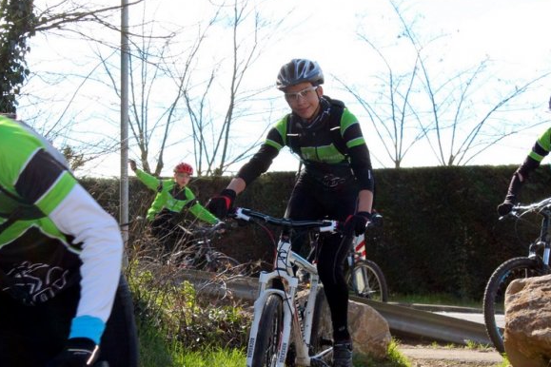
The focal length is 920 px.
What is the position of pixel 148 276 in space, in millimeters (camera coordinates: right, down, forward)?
(-1067, 782, 7721)

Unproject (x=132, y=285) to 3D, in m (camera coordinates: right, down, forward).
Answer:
(-1.18, 0.84, 7.55)

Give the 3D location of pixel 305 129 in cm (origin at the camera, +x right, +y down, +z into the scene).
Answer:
(20, -36, 616)

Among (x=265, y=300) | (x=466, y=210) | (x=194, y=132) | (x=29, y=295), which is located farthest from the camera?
(x=194, y=132)

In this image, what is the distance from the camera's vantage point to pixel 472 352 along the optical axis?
945cm

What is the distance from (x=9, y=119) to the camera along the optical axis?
265 cm

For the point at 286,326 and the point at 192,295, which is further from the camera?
the point at 192,295

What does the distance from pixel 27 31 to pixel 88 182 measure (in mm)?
1840

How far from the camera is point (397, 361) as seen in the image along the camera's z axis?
8.34m

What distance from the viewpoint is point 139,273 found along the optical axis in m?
7.71

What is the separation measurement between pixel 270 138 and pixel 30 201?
389 cm

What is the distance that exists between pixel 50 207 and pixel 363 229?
11.2 feet

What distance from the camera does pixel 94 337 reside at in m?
2.26

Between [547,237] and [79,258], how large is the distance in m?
6.41

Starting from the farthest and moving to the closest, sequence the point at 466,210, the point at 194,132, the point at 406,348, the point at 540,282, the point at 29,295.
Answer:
the point at 194,132 → the point at 466,210 → the point at 406,348 → the point at 540,282 → the point at 29,295

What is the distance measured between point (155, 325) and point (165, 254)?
2.38 ft

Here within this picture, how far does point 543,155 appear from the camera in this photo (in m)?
8.36

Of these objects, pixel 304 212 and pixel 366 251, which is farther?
pixel 366 251

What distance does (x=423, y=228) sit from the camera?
60.4ft

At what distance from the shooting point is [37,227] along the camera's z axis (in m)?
2.71

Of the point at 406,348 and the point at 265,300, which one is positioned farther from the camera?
the point at 406,348

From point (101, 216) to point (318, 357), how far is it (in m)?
3.86

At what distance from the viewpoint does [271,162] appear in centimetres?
624
